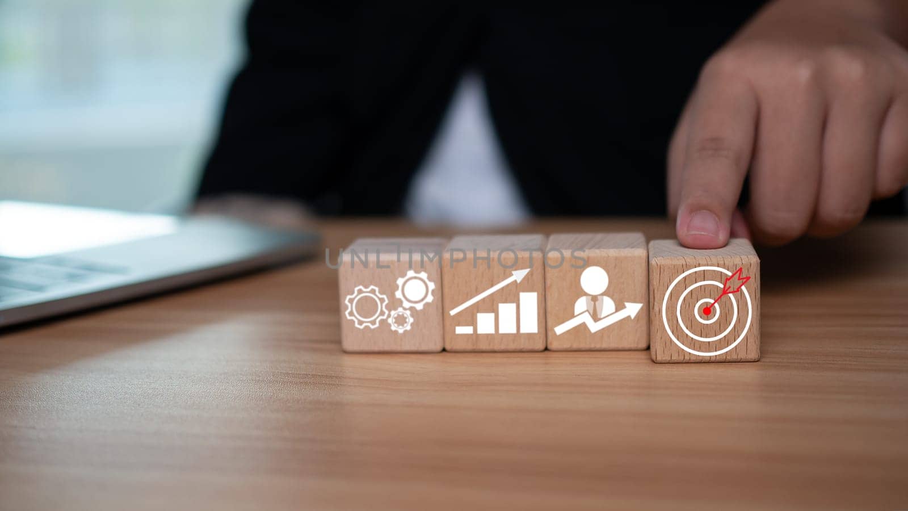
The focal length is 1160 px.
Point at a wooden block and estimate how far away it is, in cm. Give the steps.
Pixel: (699, 305)
Edge pixels: (694, 249), (715, 361)
Apparent size = √((715 - 694)² + (361 - 249)²) = 114 px
Real size ≈ 3.3 cm
Depth = focal length · real size / apparent size = 1160 · 3.3 / 114 = 33.6 cm
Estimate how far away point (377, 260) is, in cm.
35.2
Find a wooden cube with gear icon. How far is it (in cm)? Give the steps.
Pixel: (391, 296)
Edge pixels: (385, 351), (398, 238)
Apparent size = √((398 - 385)² + (351 - 238)²) = 114 px
Real size ≈ 3.4 cm
Depth = focal length · real size / apparent size = 1160 · 3.4 / 114 = 34.6 cm
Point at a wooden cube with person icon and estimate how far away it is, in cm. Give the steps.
Pixel: (597, 291)
Edge pixels: (596, 233), (597, 349)
Apparent size = √((597 - 596)² + (349 - 233)²) = 116 px
Real size ≈ 3.5 cm
Depth = focal length · real size / apparent size = 1160 · 3.5 / 116 = 35.0 cm
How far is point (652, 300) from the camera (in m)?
0.338
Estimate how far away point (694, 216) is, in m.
0.350
